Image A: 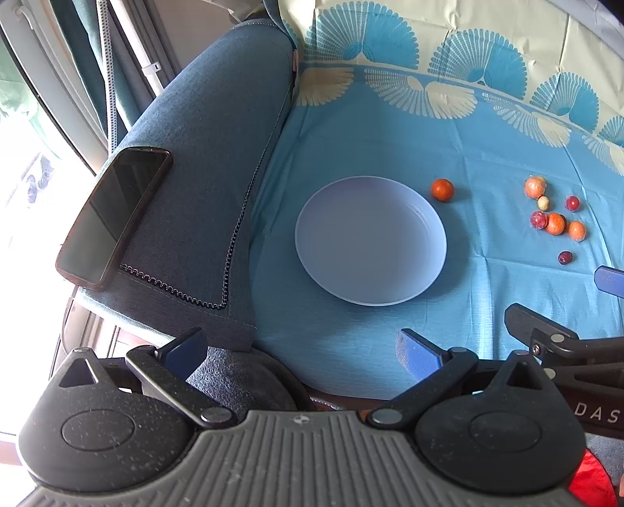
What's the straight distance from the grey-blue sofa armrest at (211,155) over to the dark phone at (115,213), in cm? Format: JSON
{"answer_cm": 13.3}
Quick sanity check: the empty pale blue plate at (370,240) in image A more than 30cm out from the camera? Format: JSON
{"answer": true}
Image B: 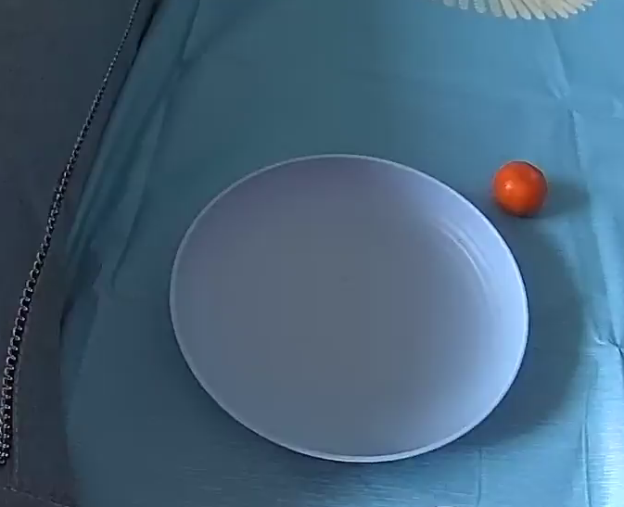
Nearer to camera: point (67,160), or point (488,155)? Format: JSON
{"answer": "point (67,160)"}
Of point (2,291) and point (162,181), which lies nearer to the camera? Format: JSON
{"answer": "point (2,291)"}
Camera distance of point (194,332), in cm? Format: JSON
{"answer_cm": 35.5}
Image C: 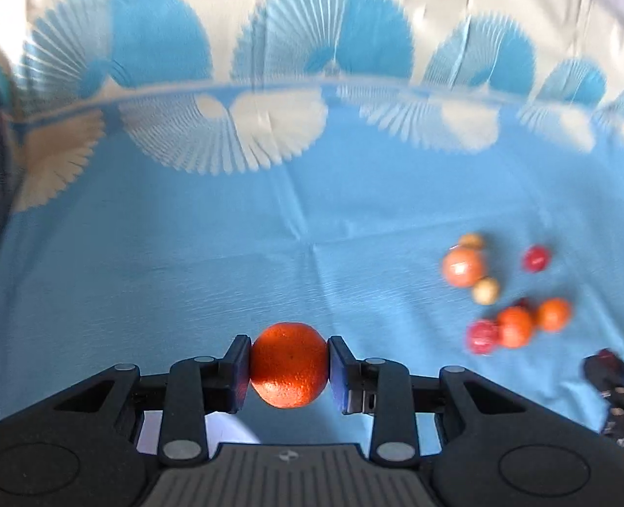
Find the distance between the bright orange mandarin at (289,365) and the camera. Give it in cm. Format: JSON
{"answer_cm": 12.7}
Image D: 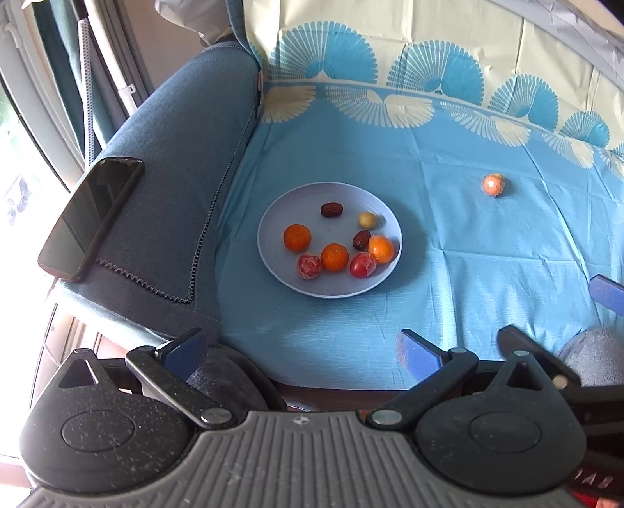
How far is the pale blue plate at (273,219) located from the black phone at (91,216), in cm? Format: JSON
{"answer_cm": 24.7}
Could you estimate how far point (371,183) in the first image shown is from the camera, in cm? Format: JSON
{"answer_cm": 40.3}
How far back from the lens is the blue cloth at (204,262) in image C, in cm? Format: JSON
{"answer_cm": 31.8}
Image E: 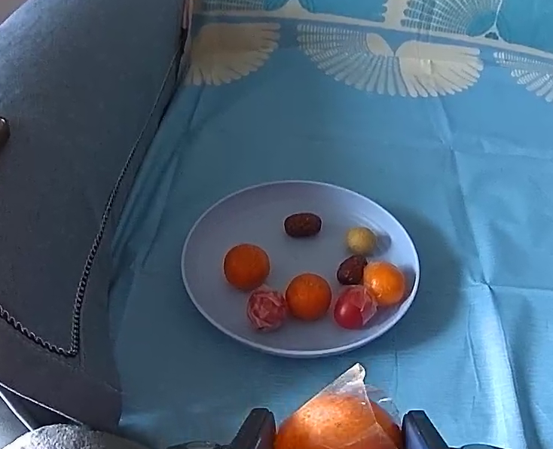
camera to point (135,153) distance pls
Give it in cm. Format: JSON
{"answer_cm": 56.4}
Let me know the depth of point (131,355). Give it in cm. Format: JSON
{"answer_cm": 40.7}
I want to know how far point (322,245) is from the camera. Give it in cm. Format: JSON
{"answer_cm": 49.9}
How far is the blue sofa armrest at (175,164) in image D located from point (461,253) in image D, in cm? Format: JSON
{"answer_cm": 41.7}
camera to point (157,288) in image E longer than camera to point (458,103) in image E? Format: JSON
{"answer": false}
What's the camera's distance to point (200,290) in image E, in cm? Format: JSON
{"answer_cm": 44.1}
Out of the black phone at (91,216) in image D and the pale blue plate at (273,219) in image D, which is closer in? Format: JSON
{"answer": "black phone"}
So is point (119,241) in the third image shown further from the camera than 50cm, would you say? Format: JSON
{"answer": false}
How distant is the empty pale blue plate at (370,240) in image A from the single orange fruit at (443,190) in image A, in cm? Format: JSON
{"answer_cm": 14.4}
